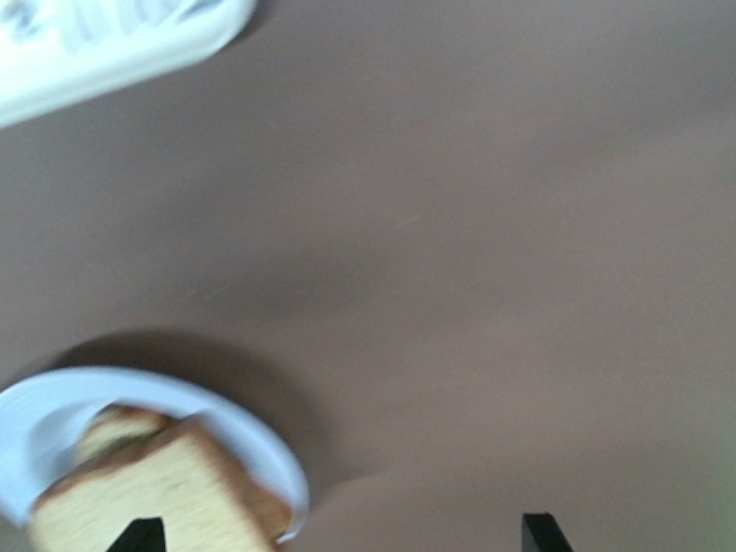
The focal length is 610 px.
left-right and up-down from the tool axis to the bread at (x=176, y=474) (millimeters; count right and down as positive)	[-116, 68]
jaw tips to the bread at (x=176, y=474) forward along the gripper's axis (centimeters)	20.0
